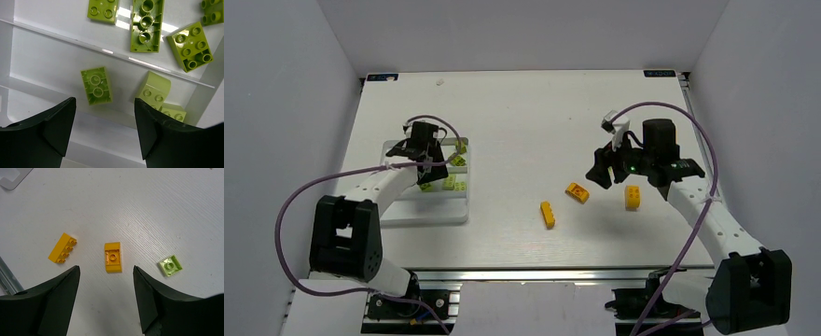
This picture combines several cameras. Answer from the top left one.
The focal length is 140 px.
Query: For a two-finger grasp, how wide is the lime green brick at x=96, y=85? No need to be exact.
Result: Approximately 3 centimeters.
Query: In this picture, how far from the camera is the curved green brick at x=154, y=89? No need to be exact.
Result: Looks like 17 centimeters.
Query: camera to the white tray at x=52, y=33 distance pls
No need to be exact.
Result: 18 centimeters.
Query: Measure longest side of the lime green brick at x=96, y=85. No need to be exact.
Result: I make the lime green brick at x=96, y=85 about 5 centimeters.
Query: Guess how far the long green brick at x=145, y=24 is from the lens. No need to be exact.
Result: The camera is 15 centimeters from the long green brick at x=145, y=24.
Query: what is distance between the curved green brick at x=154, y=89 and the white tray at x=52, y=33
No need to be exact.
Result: approx 15 centimeters
